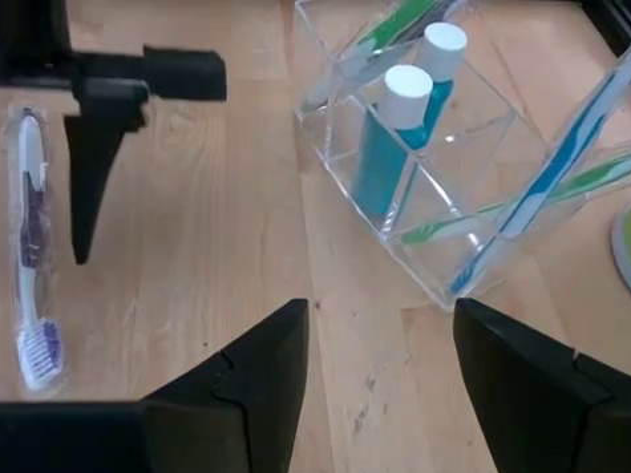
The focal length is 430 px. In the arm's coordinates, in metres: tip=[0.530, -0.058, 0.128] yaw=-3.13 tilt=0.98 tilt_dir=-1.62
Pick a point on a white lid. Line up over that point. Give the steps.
White lid: pixel (445, 37)
Spot straight below the gripper: (340, 422)
Offset right in the picture: about 0.043 m
Offset up in the picture: about 0.157 m
Picture right, in the arm's axes = (cos(yaw), sin(yaw)) = (cos(-3.13), sin(-3.13)) = (-1.000, -0.012)
Picture up, in the arm's axes = (-sin(yaw), cos(yaw)) = (0.012, -1.000)
Move = offset right * picture right + offset up * picture up = 0.043 * (-1.000, -0.012) + 0.157 * (0.012, -1.000) = (-0.041, -0.158) m
Goal = tip + move = (0.530, -0.058) + (-0.041, -0.158) = (0.489, -0.216) m
Distance to move = sqrt((-0.041)^2 + (-0.158)^2) = 0.163 m
Already lined up (within 0.02 m)? 0.163 >= 0.02, so no
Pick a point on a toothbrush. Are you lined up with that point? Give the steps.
Toothbrush: pixel (581, 130)
Spot straight below the gripper: (340, 422)
Offset right in the picture: about 0.080 m
Offset up in the picture: about 0.077 m
Picture right, in the arm's axes = (cos(yaw), sin(yaw)) = (cos(-3.13), sin(-3.13)) = (-1.000, -0.012)
Picture up, in the arm's axes = (-sin(yaw), cos(yaw)) = (0.012, -1.000)
Move = offset right * picture right + offset up * picture up = 0.080 * (-1.000, -0.012) + 0.077 * (0.012, -1.000) = (-0.079, -0.078) m
Goal = tip + move = (0.530, -0.058) + (-0.079, -0.078) = (0.451, -0.136) m
Distance to move = sqrt((-0.079)^2 + (-0.078)^2) = 0.111 m
Lined up (within 0.02 m)? 0.111 >= 0.02, so no
